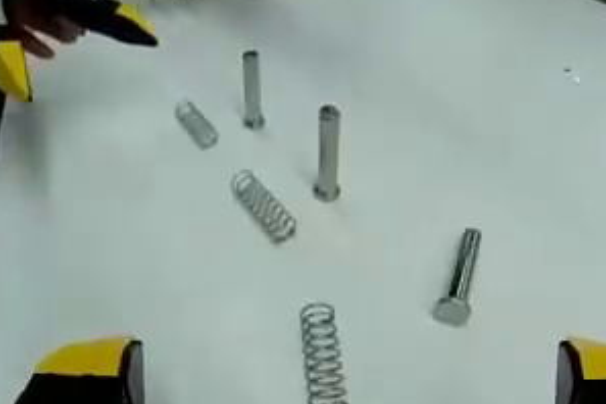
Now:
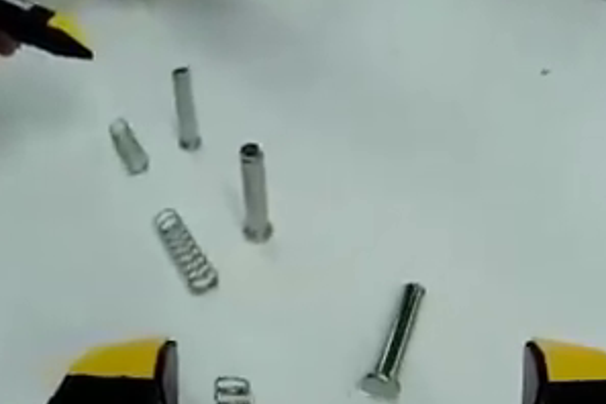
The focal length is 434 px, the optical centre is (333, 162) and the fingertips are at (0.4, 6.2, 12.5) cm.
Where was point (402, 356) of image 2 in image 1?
[469, 285]
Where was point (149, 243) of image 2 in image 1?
[228, 203]
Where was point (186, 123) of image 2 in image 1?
[253, 103]
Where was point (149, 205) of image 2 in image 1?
[224, 170]
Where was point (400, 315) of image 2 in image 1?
[464, 252]
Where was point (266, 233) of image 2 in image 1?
[335, 193]
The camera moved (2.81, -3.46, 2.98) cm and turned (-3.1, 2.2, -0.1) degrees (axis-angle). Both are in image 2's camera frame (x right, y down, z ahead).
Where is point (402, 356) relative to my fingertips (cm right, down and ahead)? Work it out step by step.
In image 1: (469, 285)
Lens distortion: large, but it has little effect on this depth
Corrected for the turn = (469, 285) rotated by (3.1, -2.2, 0.1) degrees = (449, 259)
Parallax in y = 259 - 356 = -97 px
Pixels from centre = 259 - 162 = 97 px
Depth = (focal length * move down - pixels from centre * move ahead) / parallax = (434 * (-3.46) - 97 * 2.98) / (-97) = (-1501.64 - 289.06) / (-97) = -1790.7 / (-97) = 18.5 cm
Right of the camera: about 3.2 cm
Down from the camera: about 9.0 cm
From the fingertips = (right, down, depth) - fingertips = (3.2, 9.0, 18.5) - (0.4, 6.2, 12.5) = (2.8, 2.8, 6.0) cm
Would the fingertips close on that exact spot? no
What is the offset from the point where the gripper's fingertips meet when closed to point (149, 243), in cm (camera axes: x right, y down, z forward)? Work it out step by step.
In image 1: (228, 203)
Lens distortion: too large to triangulate
Depth by eye: about 22.4 cm
Right of the camera: about -10.3 cm
Down from the camera: about 4.6 cm
From the fingertips = (right, down, depth) - fingertips = (-10.3, 4.6, 22.4) - (0.4, 6.2, 12.5) = (-10.7, -1.6, 9.9) cm
Would the fingertips close on that exact spot? no
